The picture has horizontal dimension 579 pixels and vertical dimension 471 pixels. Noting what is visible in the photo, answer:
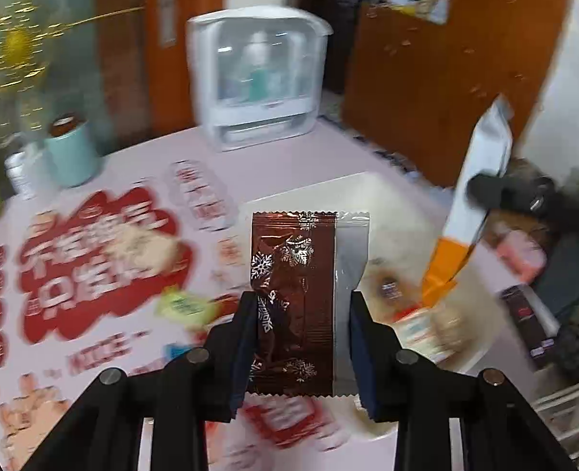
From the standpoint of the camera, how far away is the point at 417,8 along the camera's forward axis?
1.394 metres

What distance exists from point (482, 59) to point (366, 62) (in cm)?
89.7

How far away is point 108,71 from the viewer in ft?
1.649

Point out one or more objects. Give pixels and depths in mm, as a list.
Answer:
- teal canister [71, 150]: 453 mm
- brown snack packet [295, 266]: 124 mm
- green packet [184, 307]: 351 mm
- white appliance [256, 78]: 549 mm
- beige cracker packet [141, 247]: 409 mm

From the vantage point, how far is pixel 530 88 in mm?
1030

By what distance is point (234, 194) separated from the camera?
527 mm

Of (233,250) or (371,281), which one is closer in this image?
(371,281)

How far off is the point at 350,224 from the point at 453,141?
74.02 inches

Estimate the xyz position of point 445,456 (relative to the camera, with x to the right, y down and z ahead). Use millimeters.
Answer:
(34, 49, 45)

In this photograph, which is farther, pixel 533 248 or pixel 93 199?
pixel 533 248

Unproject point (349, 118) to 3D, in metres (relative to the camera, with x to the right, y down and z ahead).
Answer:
(0.489, -0.953, 2.247)

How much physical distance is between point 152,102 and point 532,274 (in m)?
1.625

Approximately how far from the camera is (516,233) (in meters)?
1.197

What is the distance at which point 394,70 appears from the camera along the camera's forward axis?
1711mm

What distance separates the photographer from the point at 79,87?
48.2 centimetres

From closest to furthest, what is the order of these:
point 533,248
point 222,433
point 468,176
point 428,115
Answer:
point 468,176, point 222,433, point 533,248, point 428,115

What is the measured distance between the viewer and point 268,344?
0.376 ft

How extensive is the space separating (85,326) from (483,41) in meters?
1.987
